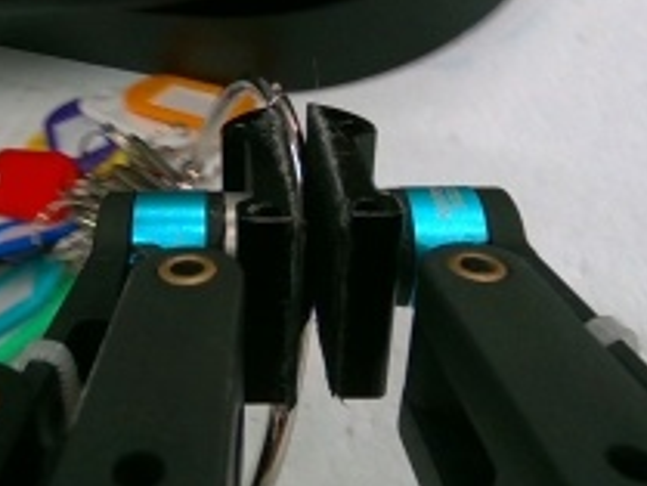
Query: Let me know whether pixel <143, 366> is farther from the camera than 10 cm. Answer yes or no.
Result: no
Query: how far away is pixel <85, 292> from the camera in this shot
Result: 7.9 cm
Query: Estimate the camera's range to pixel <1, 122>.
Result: 23.0 cm
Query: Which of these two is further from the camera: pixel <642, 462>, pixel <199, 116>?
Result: pixel <199, 116>
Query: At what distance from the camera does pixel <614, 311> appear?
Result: 14.9 cm
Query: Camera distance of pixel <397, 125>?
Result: 19.0 cm
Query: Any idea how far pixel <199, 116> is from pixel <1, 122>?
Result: 8.4 cm
